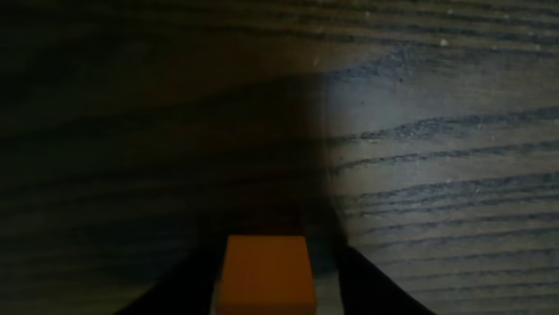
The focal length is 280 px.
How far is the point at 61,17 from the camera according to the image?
0.223 ft

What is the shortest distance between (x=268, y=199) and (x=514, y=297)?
104 mm

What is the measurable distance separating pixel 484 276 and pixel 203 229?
0.103 metres

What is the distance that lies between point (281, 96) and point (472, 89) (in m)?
0.053

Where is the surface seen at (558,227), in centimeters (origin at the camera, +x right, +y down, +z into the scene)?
(9.8, 2.4, 9.6)

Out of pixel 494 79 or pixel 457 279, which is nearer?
pixel 494 79

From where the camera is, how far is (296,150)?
8.3 centimetres

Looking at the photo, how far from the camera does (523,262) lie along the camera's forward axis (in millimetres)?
102

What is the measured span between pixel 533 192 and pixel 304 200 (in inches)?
2.92

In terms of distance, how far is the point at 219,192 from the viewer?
87mm

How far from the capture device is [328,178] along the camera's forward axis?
0.087 metres

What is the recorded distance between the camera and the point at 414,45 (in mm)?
73

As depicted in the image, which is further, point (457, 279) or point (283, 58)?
point (457, 279)

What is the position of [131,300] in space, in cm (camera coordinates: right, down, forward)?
(-5.2, 5.2, 10.3)

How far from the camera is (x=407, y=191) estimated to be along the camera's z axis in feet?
0.292

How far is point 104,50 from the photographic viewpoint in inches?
2.79

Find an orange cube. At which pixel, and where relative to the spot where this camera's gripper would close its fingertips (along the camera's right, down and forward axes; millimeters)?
(265, 273), offset (-2, -3, -17)
